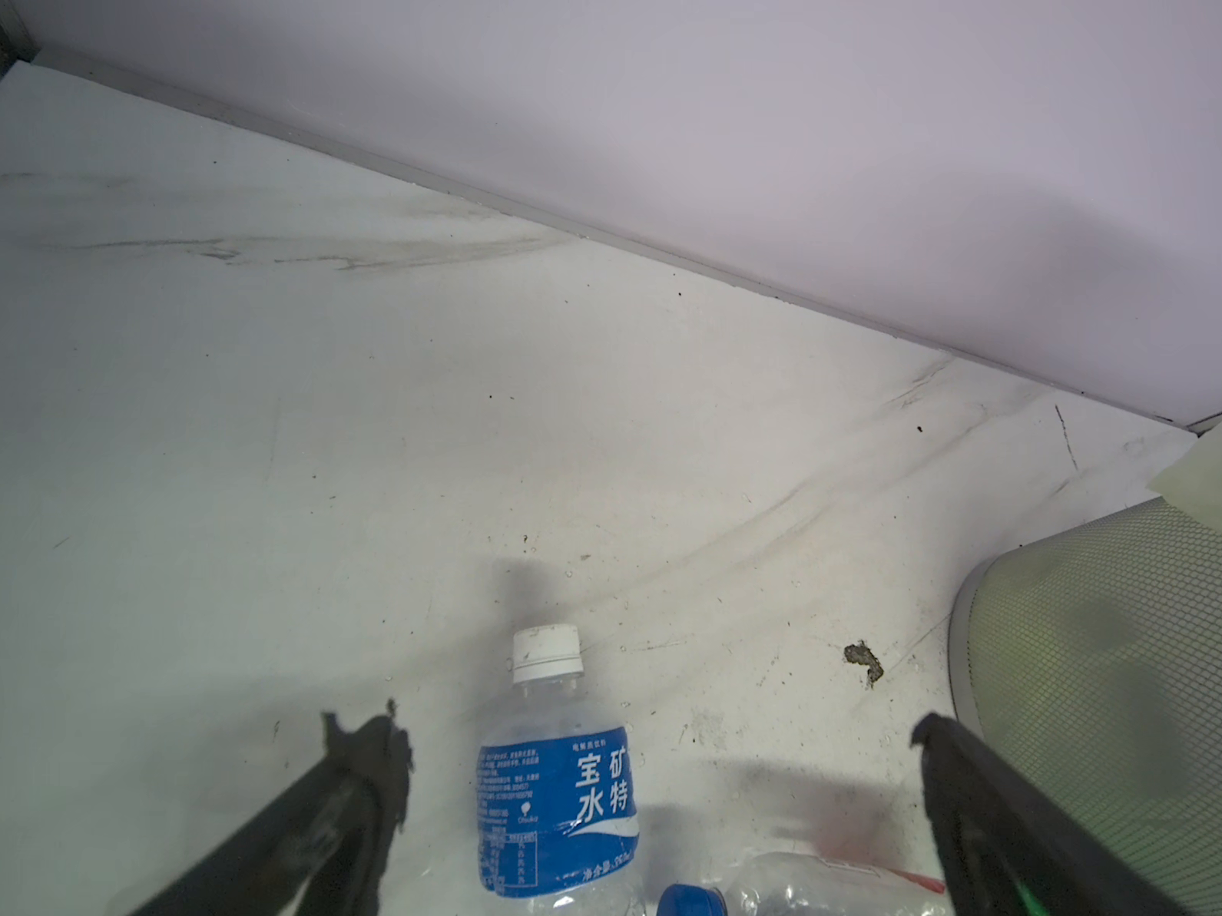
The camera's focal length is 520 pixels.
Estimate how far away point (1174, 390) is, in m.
0.616
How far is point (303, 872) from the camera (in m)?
0.069
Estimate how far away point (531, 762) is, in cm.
19.9
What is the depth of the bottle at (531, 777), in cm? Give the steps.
Actual span ≈ 6.0 cm
Endpoints: (477, 781), (631, 770)
Apparent span = sqrt((631 - 477)^2 + (781 - 770)^2) = 154 px
Distance from the camera = focal length * actual span / apparent span = 520 * 6.0 / 154 = 20.3 cm
